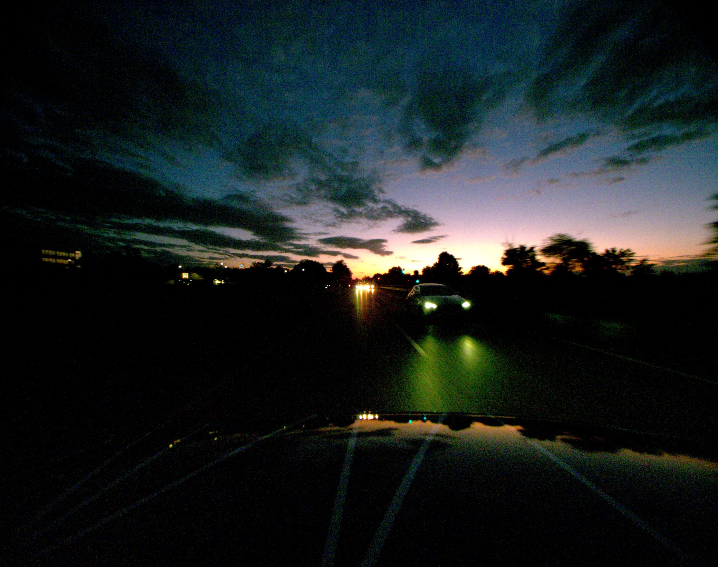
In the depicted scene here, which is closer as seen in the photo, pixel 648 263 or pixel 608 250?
pixel 648 263

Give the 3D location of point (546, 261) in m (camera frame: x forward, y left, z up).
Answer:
(31.47, -23.21, 3.09)

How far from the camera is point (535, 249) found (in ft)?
105

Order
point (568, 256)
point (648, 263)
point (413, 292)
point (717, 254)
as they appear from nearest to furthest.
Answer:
point (413, 292), point (717, 254), point (568, 256), point (648, 263)

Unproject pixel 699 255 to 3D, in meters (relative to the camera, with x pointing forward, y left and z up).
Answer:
(15.58, -20.97, 1.91)

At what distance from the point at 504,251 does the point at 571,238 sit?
785 cm

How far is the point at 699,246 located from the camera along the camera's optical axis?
15355 mm

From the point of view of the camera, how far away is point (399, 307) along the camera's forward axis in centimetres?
1653

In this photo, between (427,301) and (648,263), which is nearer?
(427,301)

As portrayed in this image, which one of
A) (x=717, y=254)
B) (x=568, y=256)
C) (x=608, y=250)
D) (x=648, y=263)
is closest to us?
(x=717, y=254)

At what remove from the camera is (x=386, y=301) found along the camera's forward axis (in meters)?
21.8

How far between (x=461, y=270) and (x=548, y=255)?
53.5 meters

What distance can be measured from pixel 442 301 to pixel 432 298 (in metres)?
0.57

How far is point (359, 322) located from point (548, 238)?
27.3 metres

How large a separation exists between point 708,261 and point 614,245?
8369 centimetres

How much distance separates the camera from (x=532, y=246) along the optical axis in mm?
32186

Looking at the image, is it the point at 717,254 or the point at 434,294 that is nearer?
the point at 434,294

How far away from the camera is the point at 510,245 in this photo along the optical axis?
32987 millimetres

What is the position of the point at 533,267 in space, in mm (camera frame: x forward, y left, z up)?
(34132, -23362, 2503)

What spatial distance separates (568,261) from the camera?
87.1 ft

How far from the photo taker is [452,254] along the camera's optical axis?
79571mm

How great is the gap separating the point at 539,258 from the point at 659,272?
69.0 meters

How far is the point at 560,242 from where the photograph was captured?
26.6 m
